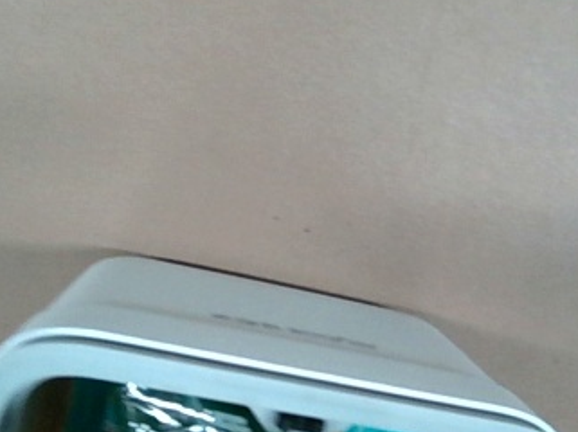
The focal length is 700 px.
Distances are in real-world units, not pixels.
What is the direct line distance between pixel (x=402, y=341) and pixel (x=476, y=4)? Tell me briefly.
The distance from pixel (x=402, y=341) to pixel (x=476, y=4) is 13.1 centimeters.
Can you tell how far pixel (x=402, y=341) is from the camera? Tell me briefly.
In camera coordinates, pixel (x=402, y=341) has a depth of 21.5 centimeters.
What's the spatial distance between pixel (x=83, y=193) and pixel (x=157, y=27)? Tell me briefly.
Pixel (x=83, y=193) and pixel (x=157, y=27) are 6.5 centimeters apart.
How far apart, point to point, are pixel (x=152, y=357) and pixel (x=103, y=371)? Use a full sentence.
The segment joining pixel (x=152, y=357) and pixel (x=103, y=371) has a length of 1.1 centimeters.
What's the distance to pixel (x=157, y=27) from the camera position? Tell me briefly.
Pixel (x=157, y=27) has a depth from the camera of 25.7 centimeters.
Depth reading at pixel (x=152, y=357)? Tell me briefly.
The range from the camera to pixel (x=152, y=357) is 15.0 centimeters.
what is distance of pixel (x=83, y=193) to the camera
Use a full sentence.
In this image, the depth of pixel (x=83, y=193) is roughly 26.3 centimeters.
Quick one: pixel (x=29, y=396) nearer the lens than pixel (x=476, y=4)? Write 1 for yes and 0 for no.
1
